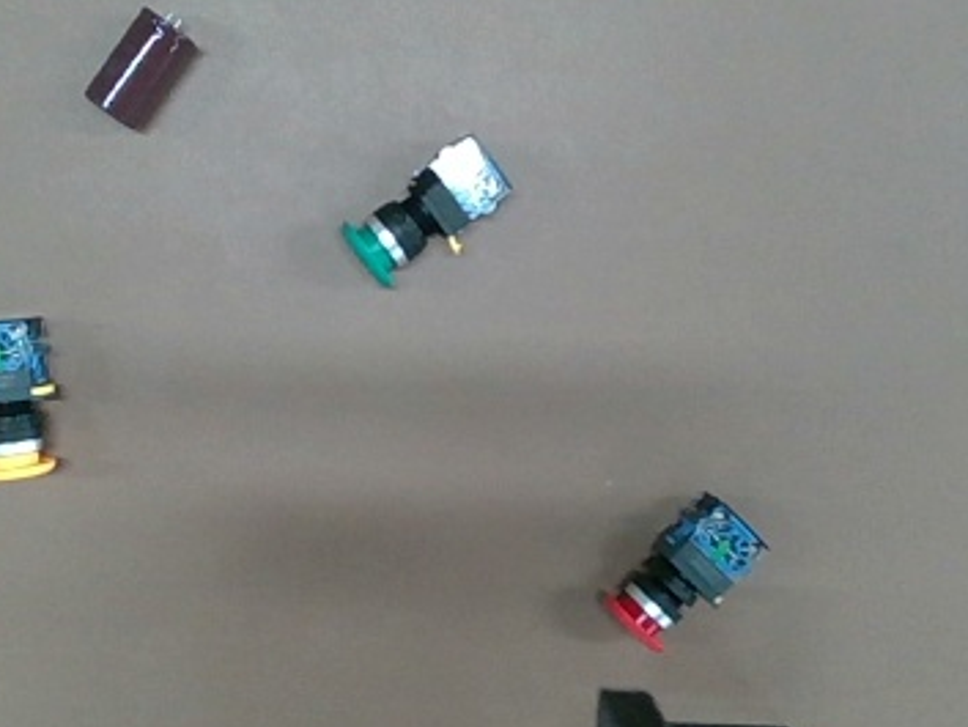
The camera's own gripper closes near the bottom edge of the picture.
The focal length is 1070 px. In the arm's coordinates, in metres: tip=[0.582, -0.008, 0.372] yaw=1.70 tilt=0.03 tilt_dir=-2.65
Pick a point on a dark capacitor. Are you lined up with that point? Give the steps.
Dark capacitor: pixel (152, 53)
Spot straight below the gripper: (344, 381)
Error right in the image ≈ -0.087 m
Error up in the image ≈ 0.160 m
Image right, in the arm's axes = (cos(yaw), sin(yaw)) = (cos(1.70), sin(1.70)) = (-0.129, 0.992)
Image up, in the arm's axes = (-sin(yaw), cos(yaw)) = (-0.992, -0.129)
Move = error right × image right + error up × image up = -0.087 × (-0.129, 0.992) + 0.160 × (-0.992, -0.129) = (-0.147, -0.107) m
Goal = tip + move = (0.582, -0.008) + (-0.147, -0.107) = (0.435, -0.115) m
Length of the move = √((-0.147)² + (-0.107)²) = 0.182 m
Lined up (within 0.02 m)? 0.182 ≥ 0.02, so no
